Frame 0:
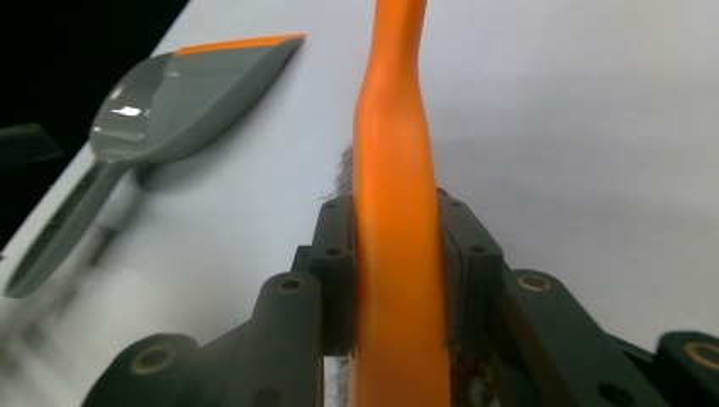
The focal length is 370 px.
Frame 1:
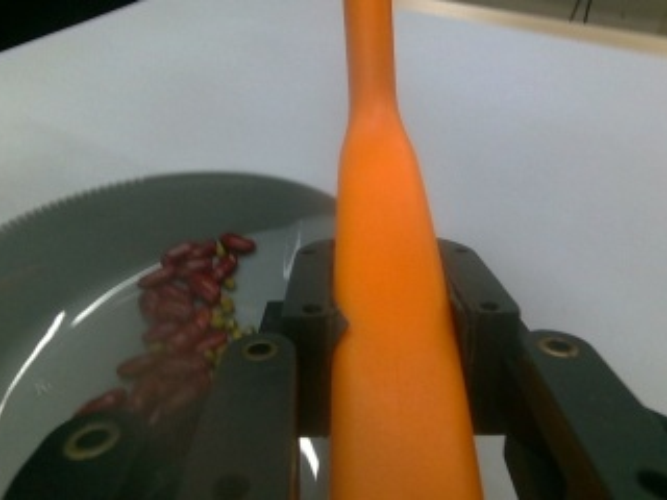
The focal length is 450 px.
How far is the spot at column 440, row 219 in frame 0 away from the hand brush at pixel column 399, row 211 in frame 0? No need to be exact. ~12 millimetres
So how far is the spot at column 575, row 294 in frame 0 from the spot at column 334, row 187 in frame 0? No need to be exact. ~122 millimetres
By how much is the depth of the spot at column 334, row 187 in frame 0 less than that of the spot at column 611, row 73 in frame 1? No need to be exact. 93 millimetres
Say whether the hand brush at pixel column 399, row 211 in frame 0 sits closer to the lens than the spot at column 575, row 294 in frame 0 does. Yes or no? Yes
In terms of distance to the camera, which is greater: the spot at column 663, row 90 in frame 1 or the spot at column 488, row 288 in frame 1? The spot at column 663, row 90 in frame 1
